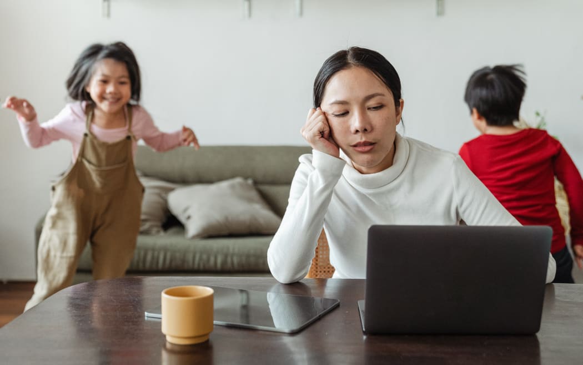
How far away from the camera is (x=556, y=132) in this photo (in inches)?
149

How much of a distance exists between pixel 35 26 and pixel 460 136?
2706mm

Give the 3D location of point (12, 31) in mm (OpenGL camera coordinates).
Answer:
(-1708, 923, -3787)

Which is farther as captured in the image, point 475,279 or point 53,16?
point 53,16

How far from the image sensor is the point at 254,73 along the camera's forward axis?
153 inches

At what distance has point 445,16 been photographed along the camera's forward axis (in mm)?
3795

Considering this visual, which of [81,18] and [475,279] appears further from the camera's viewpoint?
[81,18]

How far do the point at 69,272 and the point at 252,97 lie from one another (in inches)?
71.4

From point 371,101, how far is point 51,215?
1.60m

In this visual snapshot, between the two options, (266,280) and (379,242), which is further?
(266,280)

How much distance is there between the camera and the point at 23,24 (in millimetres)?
3791

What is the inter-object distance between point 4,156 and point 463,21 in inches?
116

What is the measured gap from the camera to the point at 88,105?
102 inches

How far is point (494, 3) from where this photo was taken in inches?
148

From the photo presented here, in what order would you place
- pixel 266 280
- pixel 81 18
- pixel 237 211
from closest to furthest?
pixel 266 280 < pixel 237 211 < pixel 81 18

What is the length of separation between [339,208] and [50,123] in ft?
5.50

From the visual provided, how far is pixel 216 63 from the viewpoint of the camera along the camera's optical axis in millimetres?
3881

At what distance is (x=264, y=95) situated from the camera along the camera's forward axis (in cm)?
390

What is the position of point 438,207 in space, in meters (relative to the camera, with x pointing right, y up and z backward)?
(0.34, -0.06, -1.42)

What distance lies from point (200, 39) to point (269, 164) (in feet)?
3.07

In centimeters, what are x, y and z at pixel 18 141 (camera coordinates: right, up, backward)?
(-169, 26, -383)

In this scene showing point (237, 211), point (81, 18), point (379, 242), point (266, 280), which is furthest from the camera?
point (81, 18)

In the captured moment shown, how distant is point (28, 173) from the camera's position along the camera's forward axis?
12.7 feet
